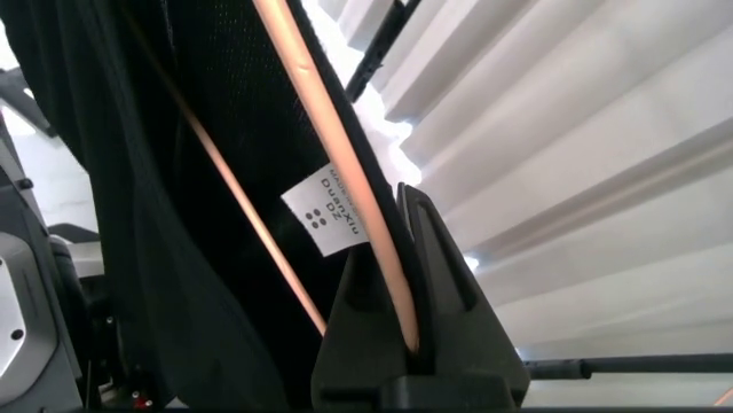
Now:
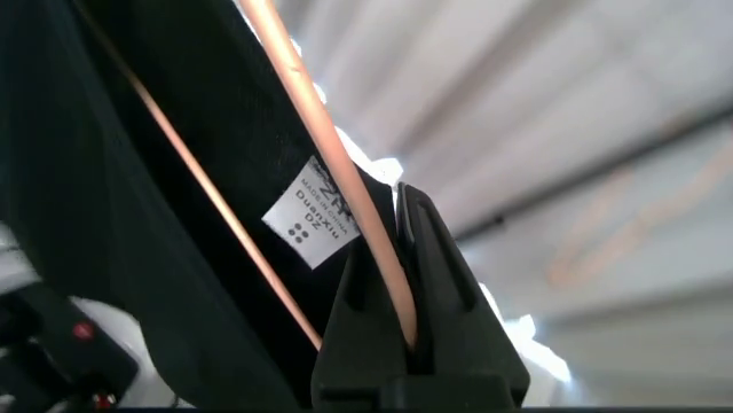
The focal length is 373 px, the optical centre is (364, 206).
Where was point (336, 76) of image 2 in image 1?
[439, 167]
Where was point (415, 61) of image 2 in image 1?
[522, 176]
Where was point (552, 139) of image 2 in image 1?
[652, 294]
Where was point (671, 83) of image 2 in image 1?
out of view
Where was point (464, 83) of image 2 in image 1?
[567, 210]
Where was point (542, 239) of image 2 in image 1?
[614, 396]
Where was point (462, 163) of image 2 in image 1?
[543, 286]
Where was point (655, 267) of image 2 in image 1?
out of view
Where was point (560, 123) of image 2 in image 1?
[665, 281]
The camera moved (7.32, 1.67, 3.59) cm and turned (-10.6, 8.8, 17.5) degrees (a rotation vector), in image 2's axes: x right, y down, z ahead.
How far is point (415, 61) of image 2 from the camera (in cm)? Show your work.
Match in image 1: (522, 176)
Lens distortion: small
With the camera's turn undone = (522, 176) rotated by (10.6, -8.8, -17.5) degrees = (438, 71)
Shift in x = 438 - 415 = 23 px
Pixels from centre = 438 - 364 = 74 px
Depth = (focal length × move right - pixels from centre × move ahead) / shift = (373 × 7.32 - 74 × 3.59) / 23 = (2730.36 - 265.66) / 23 = 2464.7 / 23 = 107.2 cm
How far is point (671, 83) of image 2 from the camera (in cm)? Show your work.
Match in image 1: out of view, so can't triangulate
Depth ≈ 72.9 cm
